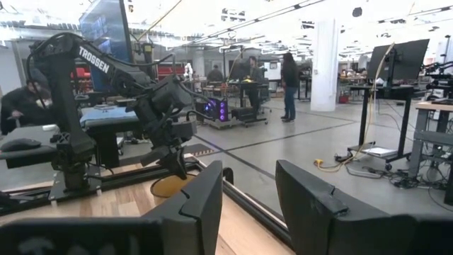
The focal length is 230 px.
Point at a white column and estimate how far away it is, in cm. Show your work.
Pixel: (324, 75)
Endpoints: (323, 111), (326, 20)
Span in the image = sqrt((326 - 323)**2 + (111 - 20)**2) = 91 px
Real span ~ 220.4 cm
Distance = focal length * real span / span in the image = 230 * 220.4 / 91 = 557.1 cm
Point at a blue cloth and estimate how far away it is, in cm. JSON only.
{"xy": [117, 113], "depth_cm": 115.0}
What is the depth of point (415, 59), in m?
2.617
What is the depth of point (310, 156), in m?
3.431
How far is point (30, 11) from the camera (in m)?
4.398
